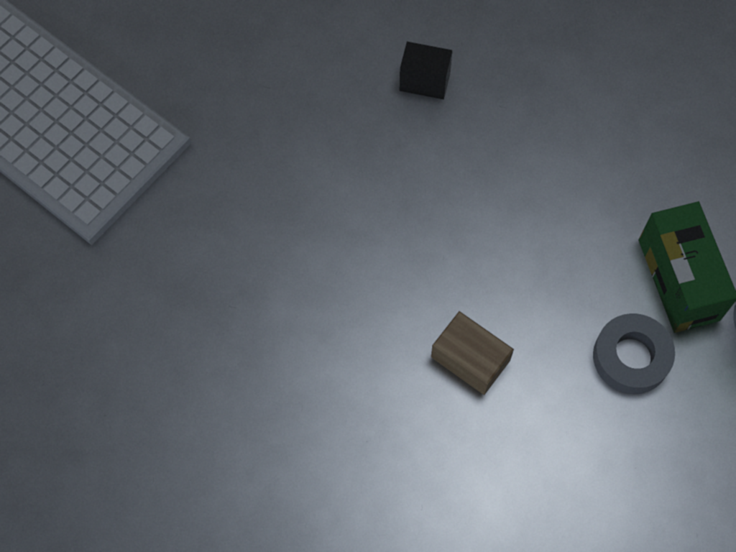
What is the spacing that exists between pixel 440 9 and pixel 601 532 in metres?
0.508

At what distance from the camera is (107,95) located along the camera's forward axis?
107.0 centimetres

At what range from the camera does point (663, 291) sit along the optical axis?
99.6cm

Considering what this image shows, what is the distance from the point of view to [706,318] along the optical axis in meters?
0.978

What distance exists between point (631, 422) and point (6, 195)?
1.904ft

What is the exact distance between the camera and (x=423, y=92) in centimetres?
108.0

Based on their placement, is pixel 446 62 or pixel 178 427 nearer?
pixel 178 427

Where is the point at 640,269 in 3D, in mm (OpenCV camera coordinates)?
(236, -6, 1018)

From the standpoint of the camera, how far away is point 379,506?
94.4 cm

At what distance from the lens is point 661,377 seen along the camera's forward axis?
3.154 ft

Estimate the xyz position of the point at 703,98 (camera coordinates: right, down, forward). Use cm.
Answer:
(30.8, -16.3, 108.1)

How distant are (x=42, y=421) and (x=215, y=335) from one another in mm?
159

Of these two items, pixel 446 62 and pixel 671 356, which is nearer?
pixel 671 356

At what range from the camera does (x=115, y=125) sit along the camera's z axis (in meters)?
1.058

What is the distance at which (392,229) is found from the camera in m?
1.035

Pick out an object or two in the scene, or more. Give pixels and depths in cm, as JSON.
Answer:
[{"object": "block", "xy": [471, 352], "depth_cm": 95.5}, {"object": "box", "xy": [687, 267], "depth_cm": 95.6}]

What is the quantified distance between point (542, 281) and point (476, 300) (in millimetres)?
60
